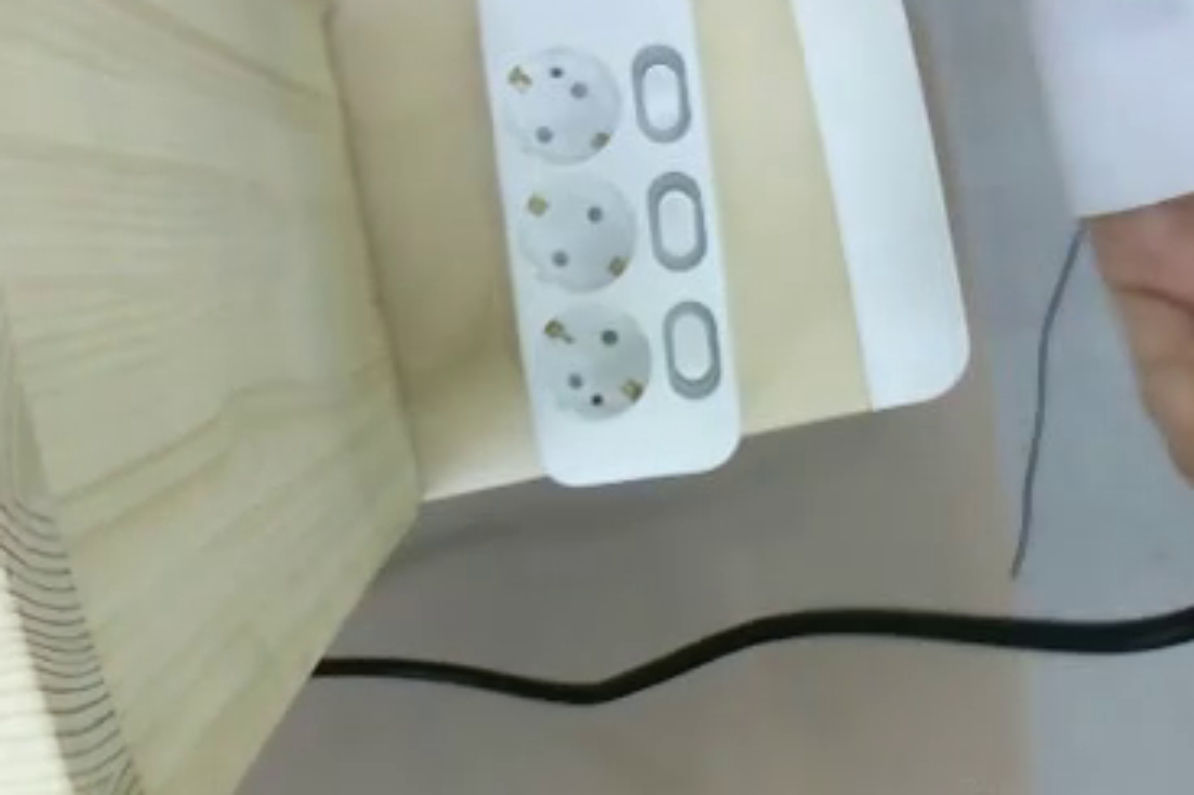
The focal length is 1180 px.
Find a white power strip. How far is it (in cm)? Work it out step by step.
Pixel: (585, 17)
Edge pixels: (504, 203), (713, 178)
Apparent size = sqrt((713 - 504)^2 + (203 - 178)^2) = 210 px
Actual size ≈ 6.8 cm
Depth = focal length * actual size / apparent size = 1180 * 6.8 / 210 = 38.2 cm
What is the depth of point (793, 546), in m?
0.488
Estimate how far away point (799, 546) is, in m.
0.488
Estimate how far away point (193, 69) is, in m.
0.240
